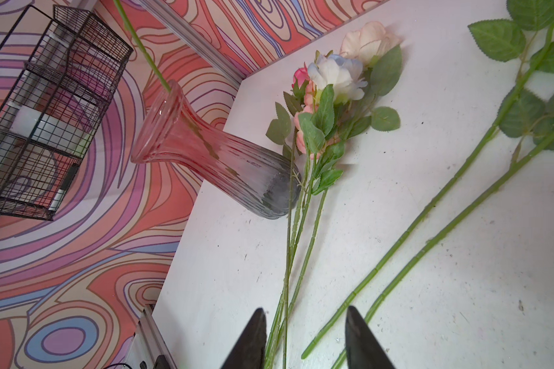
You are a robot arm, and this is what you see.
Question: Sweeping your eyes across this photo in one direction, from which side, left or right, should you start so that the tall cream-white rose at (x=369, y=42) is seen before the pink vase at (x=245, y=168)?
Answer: right

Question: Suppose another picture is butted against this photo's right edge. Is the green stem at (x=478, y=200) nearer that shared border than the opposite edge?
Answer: yes

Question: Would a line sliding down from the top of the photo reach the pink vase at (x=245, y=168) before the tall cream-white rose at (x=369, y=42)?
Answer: no

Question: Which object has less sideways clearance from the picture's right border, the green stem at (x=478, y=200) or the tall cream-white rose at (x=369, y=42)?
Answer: the green stem

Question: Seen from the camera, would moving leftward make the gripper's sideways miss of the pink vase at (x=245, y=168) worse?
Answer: no

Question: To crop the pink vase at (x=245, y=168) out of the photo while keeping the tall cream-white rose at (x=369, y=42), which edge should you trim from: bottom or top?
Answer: bottom

